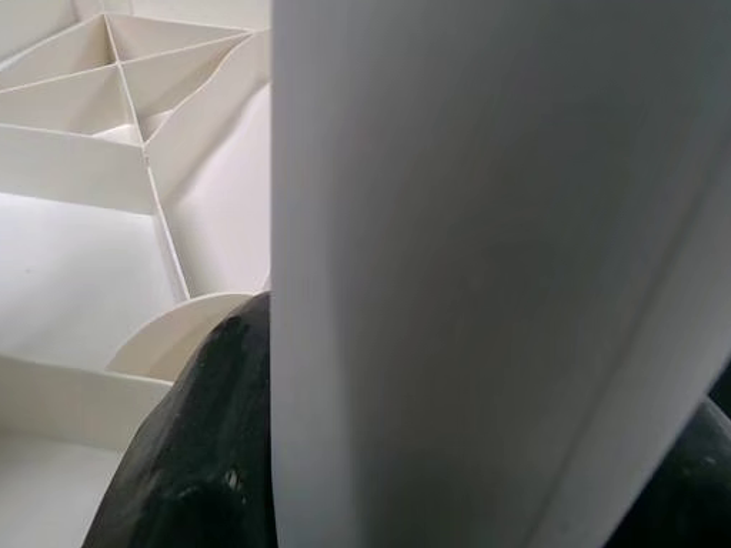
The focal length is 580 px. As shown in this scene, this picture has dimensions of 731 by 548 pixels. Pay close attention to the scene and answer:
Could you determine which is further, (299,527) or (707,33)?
(299,527)

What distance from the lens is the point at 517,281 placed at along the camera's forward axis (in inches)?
2.00

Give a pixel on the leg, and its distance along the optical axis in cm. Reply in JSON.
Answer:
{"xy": [513, 240], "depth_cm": 4.9}

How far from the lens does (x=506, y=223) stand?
0.158 feet

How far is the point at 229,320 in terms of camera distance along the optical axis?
7.2cm

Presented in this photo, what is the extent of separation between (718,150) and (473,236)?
20mm

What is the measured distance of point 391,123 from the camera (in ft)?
0.15

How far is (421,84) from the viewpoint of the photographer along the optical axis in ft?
0.14

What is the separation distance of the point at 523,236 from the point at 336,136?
0.02 metres

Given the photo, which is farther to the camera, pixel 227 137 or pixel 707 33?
pixel 227 137

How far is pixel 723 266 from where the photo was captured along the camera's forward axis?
50 mm

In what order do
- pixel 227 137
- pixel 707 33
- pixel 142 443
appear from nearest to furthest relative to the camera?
pixel 707 33 < pixel 142 443 < pixel 227 137

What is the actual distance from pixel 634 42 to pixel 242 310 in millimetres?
53

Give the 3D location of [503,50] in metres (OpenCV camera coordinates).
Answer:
(0.010, -0.016, 0.042)

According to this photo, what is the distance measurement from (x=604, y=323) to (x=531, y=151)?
0.02 m

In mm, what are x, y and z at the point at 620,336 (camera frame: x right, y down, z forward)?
(24, 6, 54)

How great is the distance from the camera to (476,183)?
0.05 metres

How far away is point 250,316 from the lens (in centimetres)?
7.2
